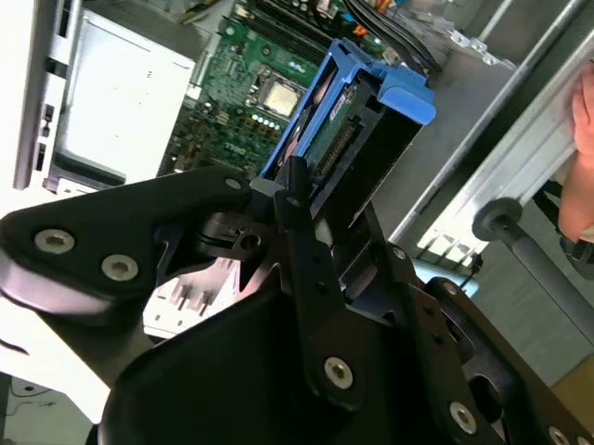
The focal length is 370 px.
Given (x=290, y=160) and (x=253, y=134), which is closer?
(x=290, y=160)

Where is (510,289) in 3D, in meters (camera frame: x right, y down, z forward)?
(1.159, 0.377, 1.974)

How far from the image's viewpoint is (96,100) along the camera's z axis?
0.282 metres

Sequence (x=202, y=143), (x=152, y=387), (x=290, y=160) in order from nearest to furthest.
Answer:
(x=152, y=387), (x=290, y=160), (x=202, y=143)

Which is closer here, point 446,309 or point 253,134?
point 446,309

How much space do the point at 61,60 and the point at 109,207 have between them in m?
0.241

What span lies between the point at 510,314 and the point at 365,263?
2.366m

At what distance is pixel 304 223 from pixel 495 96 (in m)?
0.283

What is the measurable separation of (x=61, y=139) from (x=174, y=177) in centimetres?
25.5

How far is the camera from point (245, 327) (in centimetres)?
7.4

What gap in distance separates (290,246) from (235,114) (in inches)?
14.85

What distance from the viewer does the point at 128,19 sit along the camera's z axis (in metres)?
0.280

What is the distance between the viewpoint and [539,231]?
1.749m

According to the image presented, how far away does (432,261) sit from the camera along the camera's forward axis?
0.629 m

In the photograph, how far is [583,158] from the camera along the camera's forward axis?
20.49 inches

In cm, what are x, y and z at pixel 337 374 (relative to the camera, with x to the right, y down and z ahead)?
(0.8, 2.8, 6.7)

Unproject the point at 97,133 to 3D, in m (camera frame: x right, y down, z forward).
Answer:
(-0.161, -0.071, 0.296)

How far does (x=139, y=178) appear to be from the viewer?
322 mm

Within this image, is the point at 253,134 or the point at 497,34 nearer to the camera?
the point at 497,34

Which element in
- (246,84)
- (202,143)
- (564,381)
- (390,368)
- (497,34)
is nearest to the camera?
(390,368)

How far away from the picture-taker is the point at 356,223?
5.46 inches

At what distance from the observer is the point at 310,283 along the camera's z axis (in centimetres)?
8.4
